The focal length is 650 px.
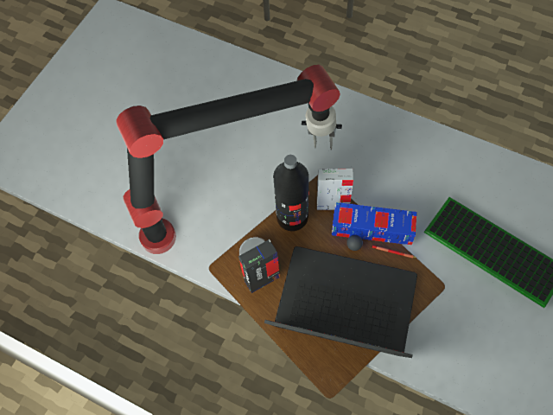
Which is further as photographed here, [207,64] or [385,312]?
[207,64]

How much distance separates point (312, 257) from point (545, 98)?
1590 millimetres

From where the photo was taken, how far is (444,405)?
2.246 meters

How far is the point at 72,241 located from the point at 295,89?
143.2 centimetres

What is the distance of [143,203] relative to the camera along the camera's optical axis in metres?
1.565

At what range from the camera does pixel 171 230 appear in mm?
1777

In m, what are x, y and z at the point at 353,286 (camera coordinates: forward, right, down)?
(1.708, 0.202, 0.206)

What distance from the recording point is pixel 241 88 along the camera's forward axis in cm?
202.0

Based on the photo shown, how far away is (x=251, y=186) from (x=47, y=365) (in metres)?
0.762

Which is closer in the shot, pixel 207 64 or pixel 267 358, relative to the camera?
pixel 207 64

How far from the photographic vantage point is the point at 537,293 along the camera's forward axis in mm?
1679

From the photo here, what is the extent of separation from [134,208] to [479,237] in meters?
0.906

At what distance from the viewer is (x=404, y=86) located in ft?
9.325

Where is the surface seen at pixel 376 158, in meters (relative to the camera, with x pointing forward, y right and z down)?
(1.892, 0.288, -0.141)

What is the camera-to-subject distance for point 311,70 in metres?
1.521

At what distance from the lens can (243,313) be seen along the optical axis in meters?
2.418

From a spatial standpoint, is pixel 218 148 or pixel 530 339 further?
pixel 218 148
